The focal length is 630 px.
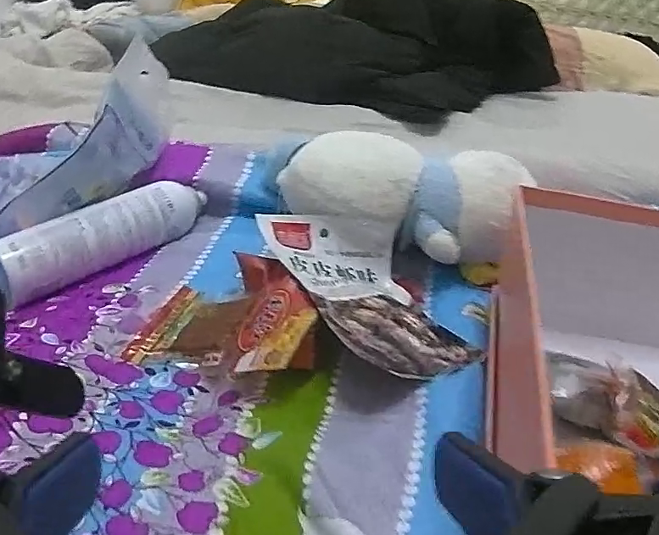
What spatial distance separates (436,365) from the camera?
0.422 metres

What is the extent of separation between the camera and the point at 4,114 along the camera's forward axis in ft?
2.500

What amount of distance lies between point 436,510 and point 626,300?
0.809 ft

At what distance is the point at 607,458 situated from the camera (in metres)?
0.285

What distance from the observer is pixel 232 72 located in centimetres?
84.2

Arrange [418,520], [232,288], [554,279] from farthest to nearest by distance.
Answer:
[232,288] > [554,279] > [418,520]

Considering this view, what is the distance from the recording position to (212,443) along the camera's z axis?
1.166ft

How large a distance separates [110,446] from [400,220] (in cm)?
30.3

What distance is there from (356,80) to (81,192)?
443 millimetres

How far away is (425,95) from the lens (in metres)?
0.820

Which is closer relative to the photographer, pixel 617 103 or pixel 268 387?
pixel 268 387

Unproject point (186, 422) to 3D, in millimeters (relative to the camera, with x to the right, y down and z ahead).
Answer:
(-87, 95, 372)

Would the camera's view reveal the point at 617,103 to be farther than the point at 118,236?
Yes

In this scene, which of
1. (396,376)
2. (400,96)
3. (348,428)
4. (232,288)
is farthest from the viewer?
(400,96)

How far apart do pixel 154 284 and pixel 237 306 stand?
0.095m

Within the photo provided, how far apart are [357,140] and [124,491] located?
0.361 metres

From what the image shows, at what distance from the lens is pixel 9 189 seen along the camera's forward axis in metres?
0.579

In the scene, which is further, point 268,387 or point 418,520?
point 268,387

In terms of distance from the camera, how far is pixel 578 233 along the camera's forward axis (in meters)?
0.447

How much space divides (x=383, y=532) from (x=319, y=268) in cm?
23.6

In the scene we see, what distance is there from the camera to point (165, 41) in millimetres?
913

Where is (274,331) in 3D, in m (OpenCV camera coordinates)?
(-0.036, 0.041, 0.408)

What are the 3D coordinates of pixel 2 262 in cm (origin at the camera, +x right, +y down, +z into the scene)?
(-25.4, -0.6, 44.6)
